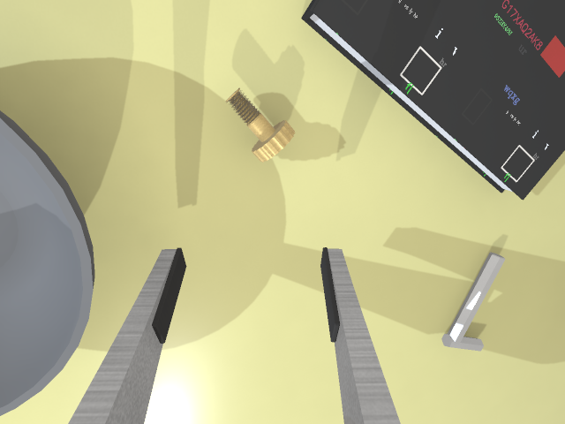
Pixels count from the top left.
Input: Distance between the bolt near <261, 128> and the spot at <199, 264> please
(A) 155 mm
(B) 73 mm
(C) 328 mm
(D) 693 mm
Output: B
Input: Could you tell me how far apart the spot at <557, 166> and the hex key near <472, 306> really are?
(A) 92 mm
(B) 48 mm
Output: A
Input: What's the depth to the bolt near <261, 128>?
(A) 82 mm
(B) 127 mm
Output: B
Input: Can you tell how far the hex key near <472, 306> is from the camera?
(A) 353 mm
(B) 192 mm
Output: B
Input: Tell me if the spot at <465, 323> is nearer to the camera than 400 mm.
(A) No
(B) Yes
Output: B
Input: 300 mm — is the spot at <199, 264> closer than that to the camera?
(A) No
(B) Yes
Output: B
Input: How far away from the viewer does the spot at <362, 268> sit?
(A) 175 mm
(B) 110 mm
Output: A
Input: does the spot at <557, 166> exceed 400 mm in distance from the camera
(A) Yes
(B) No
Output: B
